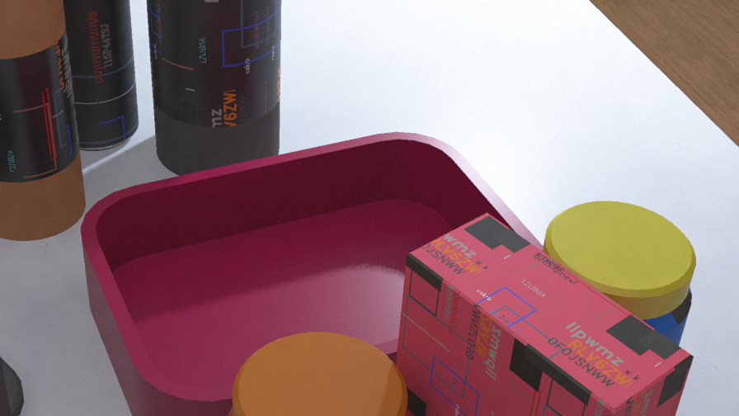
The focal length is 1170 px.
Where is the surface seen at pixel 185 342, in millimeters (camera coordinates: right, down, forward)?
(-92, 67, 584)

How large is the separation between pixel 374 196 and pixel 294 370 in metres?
0.29

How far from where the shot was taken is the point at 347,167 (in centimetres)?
66.0

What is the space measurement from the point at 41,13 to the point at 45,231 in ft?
0.43

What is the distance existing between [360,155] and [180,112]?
10.7 centimetres

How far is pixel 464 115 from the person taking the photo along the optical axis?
770 millimetres

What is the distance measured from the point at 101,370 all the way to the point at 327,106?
26.7 cm

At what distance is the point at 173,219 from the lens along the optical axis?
2.063 feet

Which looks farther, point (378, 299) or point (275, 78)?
point (275, 78)

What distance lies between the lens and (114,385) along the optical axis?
0.56 m

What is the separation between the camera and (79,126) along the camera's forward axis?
69.9 cm

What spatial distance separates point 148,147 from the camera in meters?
0.72

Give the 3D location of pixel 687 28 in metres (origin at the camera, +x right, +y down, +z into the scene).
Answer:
(0.613, -0.346, 2.256)

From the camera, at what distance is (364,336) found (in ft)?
1.95

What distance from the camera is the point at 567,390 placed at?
1.168 feet

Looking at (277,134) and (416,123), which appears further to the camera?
(416,123)

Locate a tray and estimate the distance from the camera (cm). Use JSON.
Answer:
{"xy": [267, 259], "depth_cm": 63.8}

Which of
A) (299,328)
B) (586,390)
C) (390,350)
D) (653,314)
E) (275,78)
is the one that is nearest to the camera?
(586,390)
